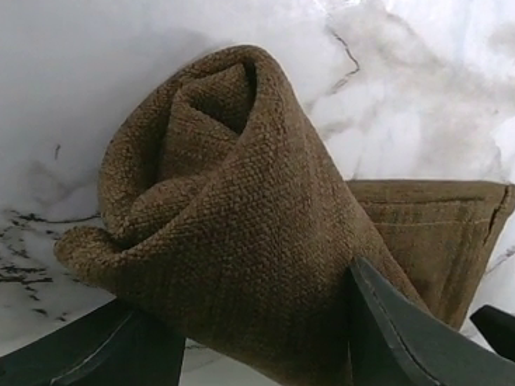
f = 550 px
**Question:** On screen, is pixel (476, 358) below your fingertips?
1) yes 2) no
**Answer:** 1

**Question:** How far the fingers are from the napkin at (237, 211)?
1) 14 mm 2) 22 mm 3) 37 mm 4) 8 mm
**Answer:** 3

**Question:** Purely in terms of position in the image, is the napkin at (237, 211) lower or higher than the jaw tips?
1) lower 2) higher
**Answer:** 2

